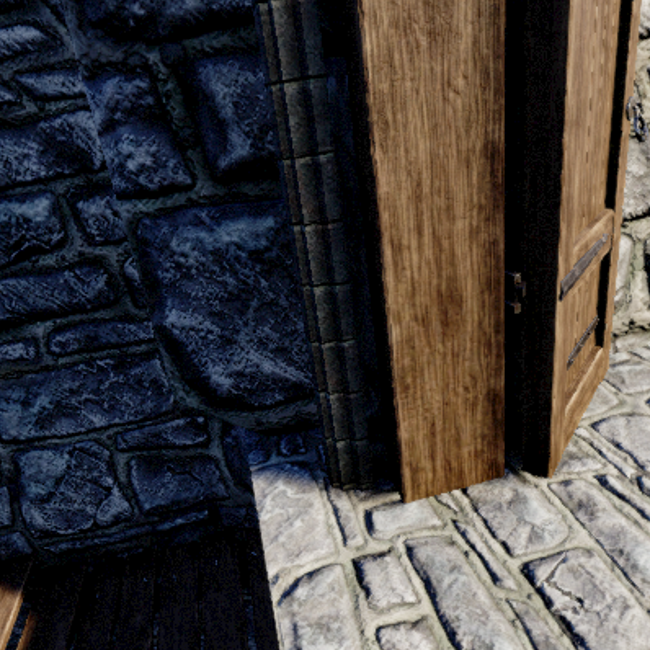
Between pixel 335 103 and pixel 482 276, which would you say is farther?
pixel 482 276

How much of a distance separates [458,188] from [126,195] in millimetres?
1101

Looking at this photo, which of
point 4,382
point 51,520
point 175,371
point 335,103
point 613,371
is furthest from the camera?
point 51,520

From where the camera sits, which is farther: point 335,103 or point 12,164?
point 12,164

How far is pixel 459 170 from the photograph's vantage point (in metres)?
1.38

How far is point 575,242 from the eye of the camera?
64.4 inches

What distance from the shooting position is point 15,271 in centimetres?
320

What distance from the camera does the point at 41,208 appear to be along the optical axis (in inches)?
123

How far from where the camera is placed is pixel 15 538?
3.83 meters

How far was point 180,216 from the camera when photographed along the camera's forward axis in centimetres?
177

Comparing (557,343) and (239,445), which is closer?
(557,343)

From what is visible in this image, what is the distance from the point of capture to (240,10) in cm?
161

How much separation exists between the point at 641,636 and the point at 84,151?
3337 mm

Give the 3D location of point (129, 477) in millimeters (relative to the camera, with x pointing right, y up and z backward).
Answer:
(-1488, -1158, -3880)

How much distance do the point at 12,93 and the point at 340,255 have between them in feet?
8.28

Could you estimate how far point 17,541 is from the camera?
3848 millimetres

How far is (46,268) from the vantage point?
3236 mm

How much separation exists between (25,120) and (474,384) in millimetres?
2881

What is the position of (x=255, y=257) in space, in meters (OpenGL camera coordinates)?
(-0.26, 0.24, -1.88)

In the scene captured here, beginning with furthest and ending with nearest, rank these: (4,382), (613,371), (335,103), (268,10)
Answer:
1. (4,382)
2. (613,371)
3. (335,103)
4. (268,10)

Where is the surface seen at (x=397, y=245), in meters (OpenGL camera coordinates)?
(0.19, 0.21, -1.41)

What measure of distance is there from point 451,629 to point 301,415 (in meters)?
1.03

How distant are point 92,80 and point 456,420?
5.18ft
